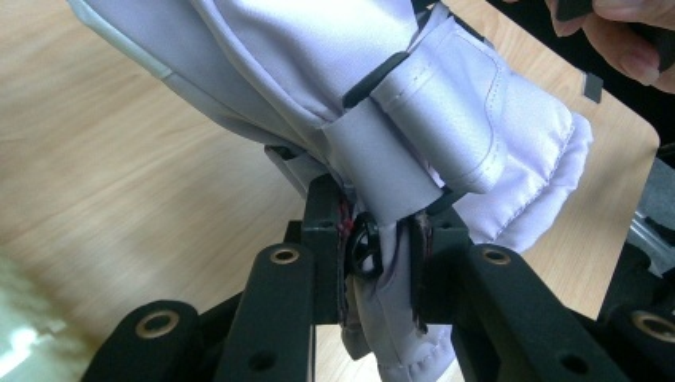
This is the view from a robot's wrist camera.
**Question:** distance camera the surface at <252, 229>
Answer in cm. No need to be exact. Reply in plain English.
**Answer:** The surface at <252, 229> lies at roughly 25 cm from the camera.

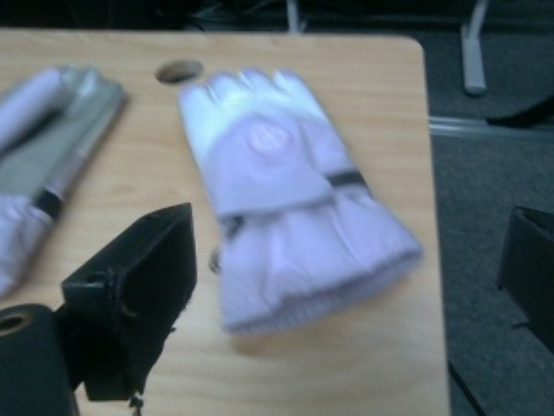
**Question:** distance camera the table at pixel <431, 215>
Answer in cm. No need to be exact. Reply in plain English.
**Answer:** The table at pixel <431, 215> lies at roughly 25 cm from the camera.

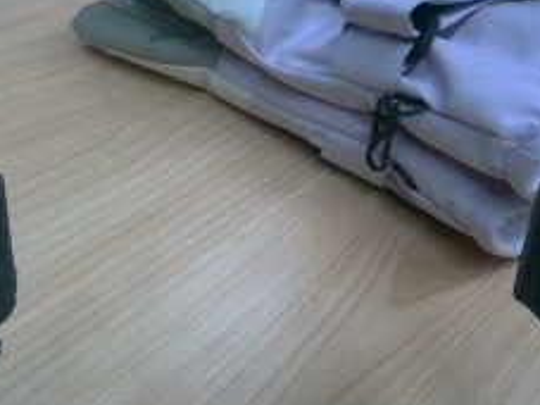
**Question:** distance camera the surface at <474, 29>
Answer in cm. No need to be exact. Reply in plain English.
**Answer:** The surface at <474, 29> lies at roughly 17 cm from the camera.

